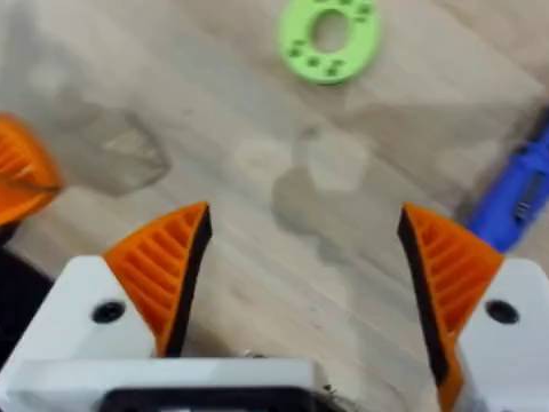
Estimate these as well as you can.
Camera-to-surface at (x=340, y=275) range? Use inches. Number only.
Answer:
17.3
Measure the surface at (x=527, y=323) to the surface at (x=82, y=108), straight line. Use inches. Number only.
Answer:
17.6
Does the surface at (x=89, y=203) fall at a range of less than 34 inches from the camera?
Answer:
Yes.
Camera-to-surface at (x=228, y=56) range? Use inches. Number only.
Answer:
16.2
